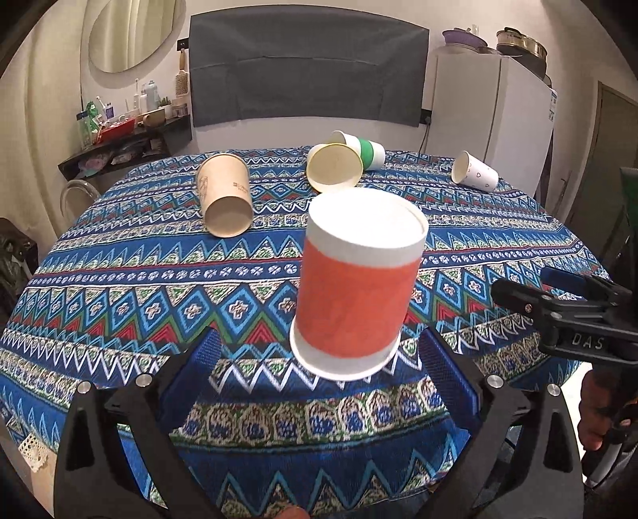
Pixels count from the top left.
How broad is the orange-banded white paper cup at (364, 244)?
Approx. 52 mm.
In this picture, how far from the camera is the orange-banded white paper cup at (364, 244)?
Approx. 85 mm.
